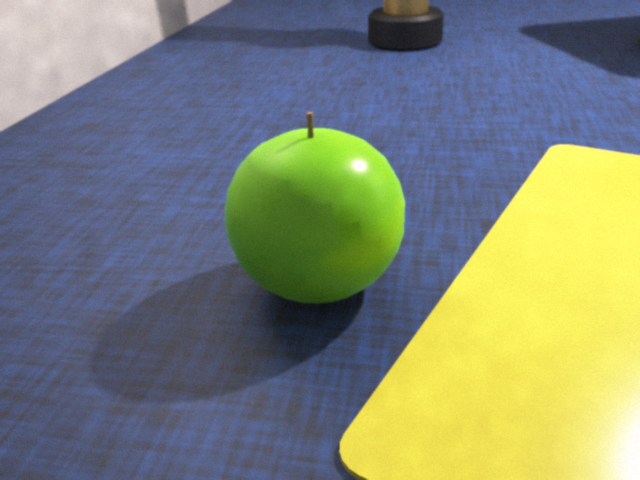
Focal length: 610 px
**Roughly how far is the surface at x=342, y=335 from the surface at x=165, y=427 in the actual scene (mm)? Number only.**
78

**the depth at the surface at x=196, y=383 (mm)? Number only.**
227

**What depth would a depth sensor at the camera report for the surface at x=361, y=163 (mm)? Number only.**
235

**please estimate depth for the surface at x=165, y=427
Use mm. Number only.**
209

